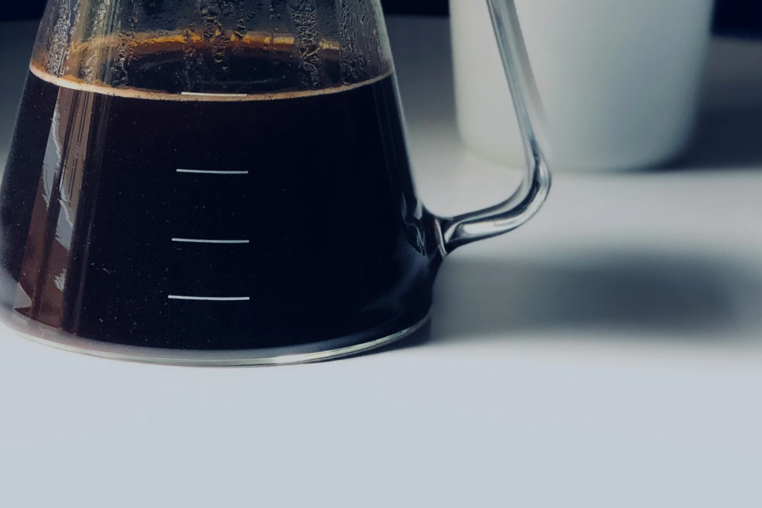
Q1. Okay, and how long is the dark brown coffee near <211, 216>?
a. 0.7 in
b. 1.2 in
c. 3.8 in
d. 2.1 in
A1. c. 3.8 in

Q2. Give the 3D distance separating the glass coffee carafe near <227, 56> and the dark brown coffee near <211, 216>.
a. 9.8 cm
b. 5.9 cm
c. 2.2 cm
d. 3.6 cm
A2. d. 3.6 cm

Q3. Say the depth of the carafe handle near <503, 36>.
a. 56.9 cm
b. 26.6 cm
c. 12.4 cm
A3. a. 56.9 cm

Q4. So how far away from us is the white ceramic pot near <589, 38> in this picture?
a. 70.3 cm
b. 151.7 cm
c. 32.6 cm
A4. a. 70.3 cm

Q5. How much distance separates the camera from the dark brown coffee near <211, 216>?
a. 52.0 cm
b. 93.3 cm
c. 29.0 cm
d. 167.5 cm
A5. a. 52.0 cm

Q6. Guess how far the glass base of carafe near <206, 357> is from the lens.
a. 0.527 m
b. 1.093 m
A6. a. 0.527 m

